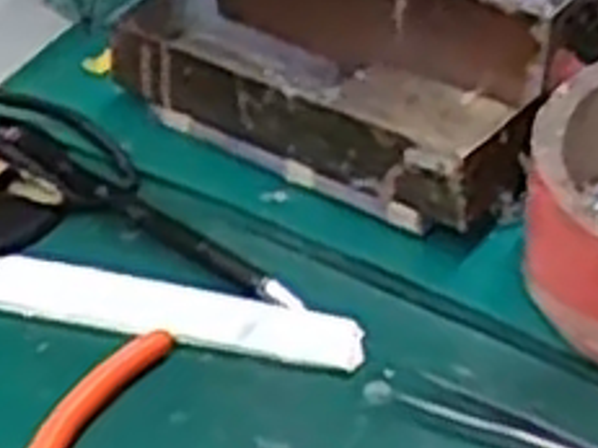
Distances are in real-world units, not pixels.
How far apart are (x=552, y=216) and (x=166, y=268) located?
13.6 cm

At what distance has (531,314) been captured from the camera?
1.611 feet

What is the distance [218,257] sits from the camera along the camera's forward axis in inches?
20.29

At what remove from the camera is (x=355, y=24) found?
0.55 metres

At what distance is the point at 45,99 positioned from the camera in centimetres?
57.6

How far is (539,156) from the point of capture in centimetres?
47.6

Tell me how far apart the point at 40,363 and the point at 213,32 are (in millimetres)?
169

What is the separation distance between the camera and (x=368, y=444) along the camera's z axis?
46.6cm

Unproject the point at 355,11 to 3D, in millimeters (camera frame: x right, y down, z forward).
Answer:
(21, -77, 546)

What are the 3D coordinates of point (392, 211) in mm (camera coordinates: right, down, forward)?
(33, -4, 521)

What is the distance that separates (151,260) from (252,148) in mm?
59

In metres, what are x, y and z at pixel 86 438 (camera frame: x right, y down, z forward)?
(-0.066, 0.067, 0.465)

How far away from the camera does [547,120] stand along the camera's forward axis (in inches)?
19.44

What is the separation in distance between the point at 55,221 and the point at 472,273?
0.490 feet

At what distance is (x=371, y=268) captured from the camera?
0.52 meters

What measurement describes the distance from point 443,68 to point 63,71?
15.5 cm

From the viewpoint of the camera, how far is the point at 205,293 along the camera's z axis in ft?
1.64
